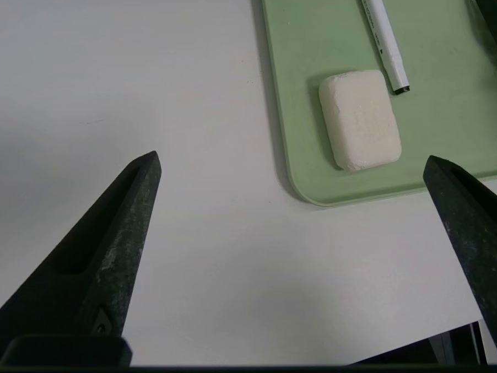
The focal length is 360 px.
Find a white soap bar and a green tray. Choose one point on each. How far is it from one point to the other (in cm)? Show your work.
White soap bar: at (354, 95), depth ~ 30.8 cm
Green tray: at (481, 114), depth ~ 38.5 cm
Difference across the image ~ 15.9 cm
Depth difference = 38.5 - 30.8 = 7.7 cm
Straight-line distance = sqrt(difference across the image**2 + depth difference**2) = sqrt(15.9**2 + 7.7**2) = 17.7 cm
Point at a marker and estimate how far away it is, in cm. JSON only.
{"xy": [371, 3], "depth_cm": 34.2}
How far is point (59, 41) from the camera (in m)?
0.269
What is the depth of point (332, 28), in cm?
34.0
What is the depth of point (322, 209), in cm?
32.0
